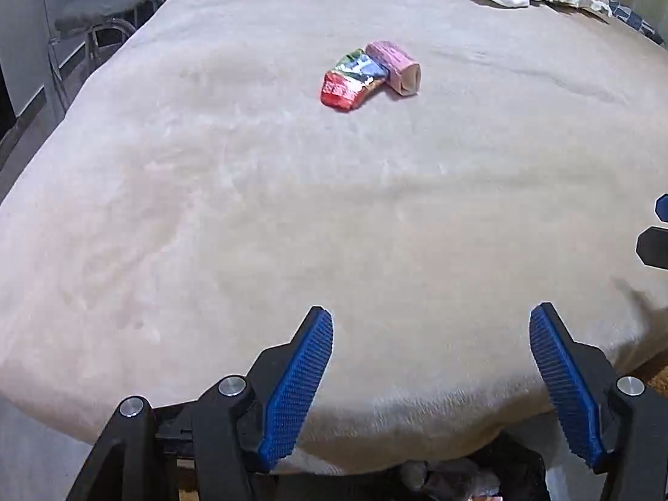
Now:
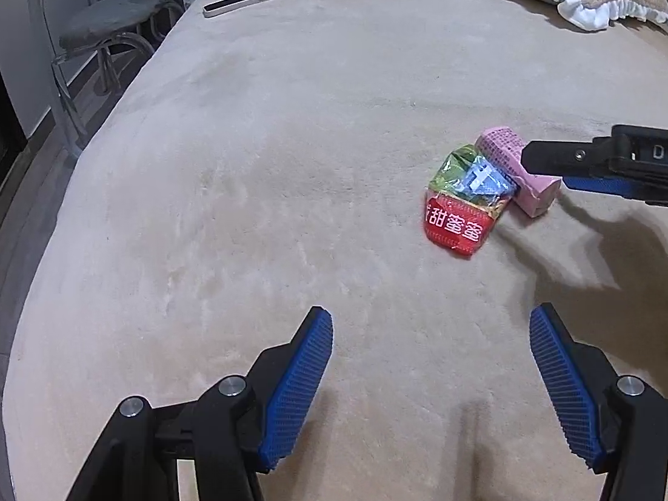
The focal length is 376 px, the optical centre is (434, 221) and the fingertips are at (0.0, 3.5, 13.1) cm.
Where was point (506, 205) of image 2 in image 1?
[381, 85]
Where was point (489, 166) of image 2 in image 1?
[370, 60]
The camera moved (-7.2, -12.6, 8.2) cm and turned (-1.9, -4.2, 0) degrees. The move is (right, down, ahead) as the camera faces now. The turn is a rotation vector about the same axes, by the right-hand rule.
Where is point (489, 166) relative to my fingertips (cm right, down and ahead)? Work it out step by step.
Match in image 1: (370, 60)
Lens distortion: too large to triangulate
Depth by eye ≈ 24.6 cm
Right of the camera = (x - centre x) · depth / focal length = (489 - 434) · 24.6 / 376 = 3.6 cm
Down from the camera = (y - centre y) · depth / focal length = (166 - 221) · 24.6 / 376 = -3.6 cm
From the fingertips = (right, down, depth) - fingertips = (3.6, -3.6, 24.6) - (0.0, 3.5, 13.1) = (3.6, -7.1, 11.5) cm
If I closed now, would that point be between the fingertips? no
